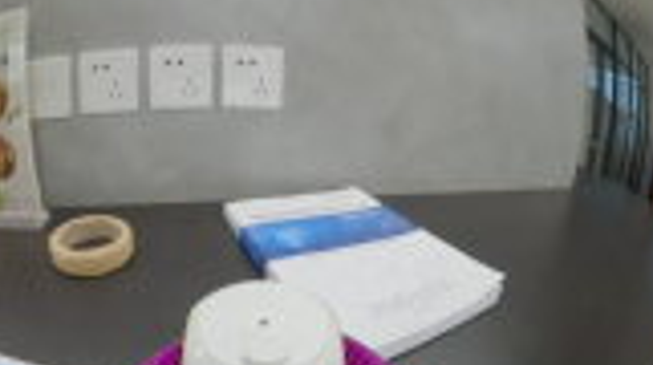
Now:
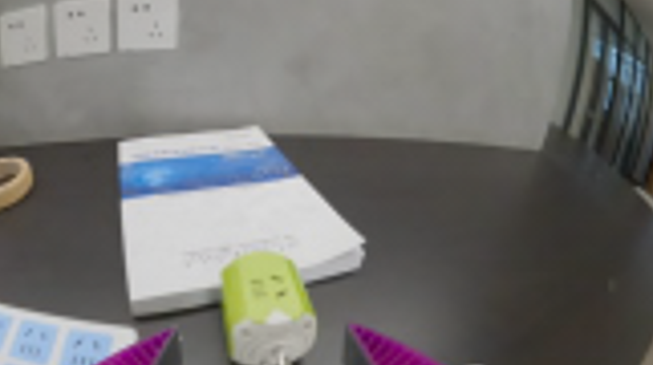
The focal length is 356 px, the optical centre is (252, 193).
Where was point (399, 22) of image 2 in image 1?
[467, 82]
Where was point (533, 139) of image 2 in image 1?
[566, 178]
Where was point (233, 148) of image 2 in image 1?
[345, 208]
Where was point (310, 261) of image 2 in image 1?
[469, 300]
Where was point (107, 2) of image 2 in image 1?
[209, 52]
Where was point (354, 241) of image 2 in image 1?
[495, 278]
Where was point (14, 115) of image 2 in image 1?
[90, 170]
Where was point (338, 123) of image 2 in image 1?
[420, 181]
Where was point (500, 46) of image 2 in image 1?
[540, 96]
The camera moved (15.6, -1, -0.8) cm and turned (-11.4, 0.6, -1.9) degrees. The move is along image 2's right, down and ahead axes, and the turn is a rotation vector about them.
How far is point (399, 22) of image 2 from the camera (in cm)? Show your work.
Match in image 1: (467, 82)
Lens distortion: too large to triangulate
Estimated depth ≈ 51.4 cm
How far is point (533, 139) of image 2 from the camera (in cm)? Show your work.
Match in image 1: (566, 178)
Lens distortion: too large to triangulate
Estimated depth ≈ 68.5 cm
